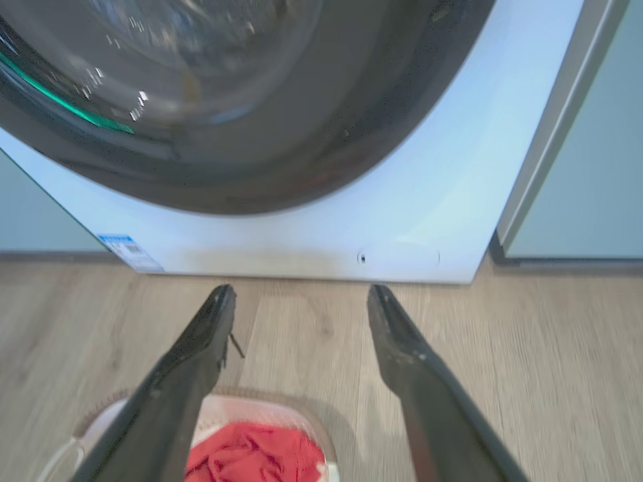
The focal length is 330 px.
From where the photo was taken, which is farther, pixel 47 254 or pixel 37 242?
pixel 47 254

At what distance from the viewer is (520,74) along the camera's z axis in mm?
261

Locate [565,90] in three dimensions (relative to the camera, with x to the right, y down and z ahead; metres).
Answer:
(0.203, -0.126, 0.282)

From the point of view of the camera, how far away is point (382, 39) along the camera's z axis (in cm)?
21.8

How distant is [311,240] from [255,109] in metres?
0.21

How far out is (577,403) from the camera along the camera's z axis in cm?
43.6

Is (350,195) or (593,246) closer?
(350,195)

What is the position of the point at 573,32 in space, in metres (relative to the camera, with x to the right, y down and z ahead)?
(0.179, -0.149, 0.239)

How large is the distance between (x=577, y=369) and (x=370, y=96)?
1.536 feet

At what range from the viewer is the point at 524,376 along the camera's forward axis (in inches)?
18.23

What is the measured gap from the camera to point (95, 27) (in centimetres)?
27.1

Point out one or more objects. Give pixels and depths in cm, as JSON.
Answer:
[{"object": "basket", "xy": [272, 409], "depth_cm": 35.7}]

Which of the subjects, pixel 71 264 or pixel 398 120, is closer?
pixel 398 120

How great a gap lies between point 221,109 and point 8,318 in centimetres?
73.0

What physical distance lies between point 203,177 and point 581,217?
43.7 centimetres

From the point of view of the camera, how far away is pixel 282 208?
0.35 metres

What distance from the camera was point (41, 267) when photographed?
71.9 cm

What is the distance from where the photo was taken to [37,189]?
452mm
